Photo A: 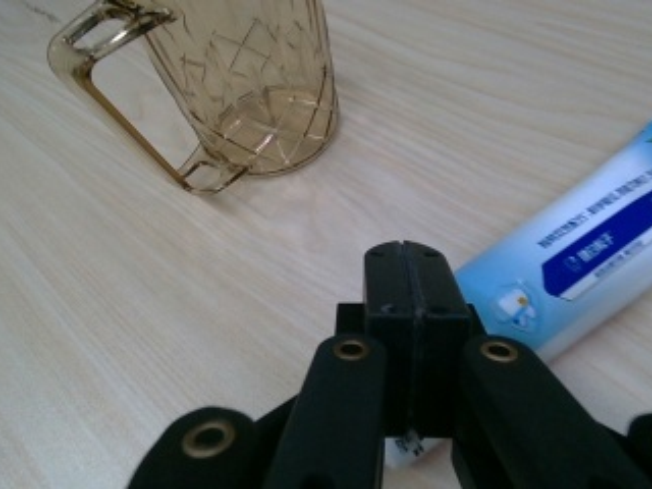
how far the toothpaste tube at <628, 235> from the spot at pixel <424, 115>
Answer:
~115 millimeters
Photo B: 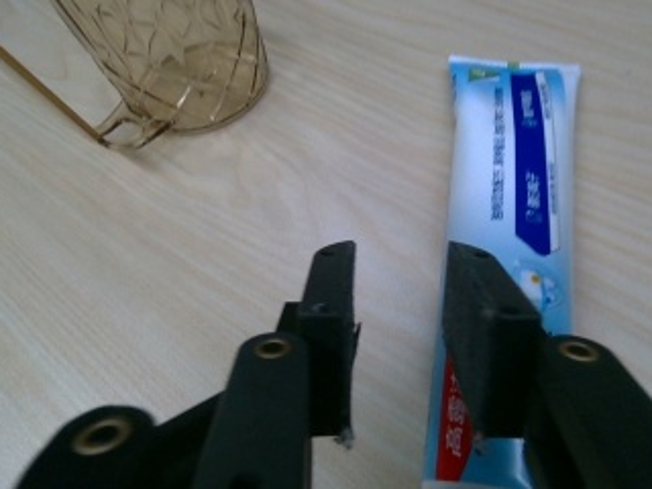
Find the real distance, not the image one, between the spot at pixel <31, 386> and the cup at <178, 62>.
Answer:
Just about 133 millimeters.
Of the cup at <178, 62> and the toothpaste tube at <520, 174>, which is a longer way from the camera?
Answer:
It's the cup.
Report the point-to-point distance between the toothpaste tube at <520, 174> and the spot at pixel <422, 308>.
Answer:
The distance is about 57 millimeters.
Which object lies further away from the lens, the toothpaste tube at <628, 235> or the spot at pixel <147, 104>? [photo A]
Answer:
The spot at pixel <147, 104>, it's more distant.
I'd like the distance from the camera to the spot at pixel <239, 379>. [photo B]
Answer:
Roughly 63 millimeters.
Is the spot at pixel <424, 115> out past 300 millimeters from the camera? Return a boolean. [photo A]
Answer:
false
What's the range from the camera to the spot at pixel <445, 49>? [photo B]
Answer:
About 220 millimeters from the camera.
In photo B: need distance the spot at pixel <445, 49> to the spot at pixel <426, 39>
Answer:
I'd say 13 millimeters.
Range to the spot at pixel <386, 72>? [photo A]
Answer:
I'd say 246 millimeters.
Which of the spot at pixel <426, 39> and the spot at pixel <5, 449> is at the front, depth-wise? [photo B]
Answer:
That's the spot at pixel <5, 449>.
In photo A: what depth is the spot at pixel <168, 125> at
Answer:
Somewhere near 250 millimeters.
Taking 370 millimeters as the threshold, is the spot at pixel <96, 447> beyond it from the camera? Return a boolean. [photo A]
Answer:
false
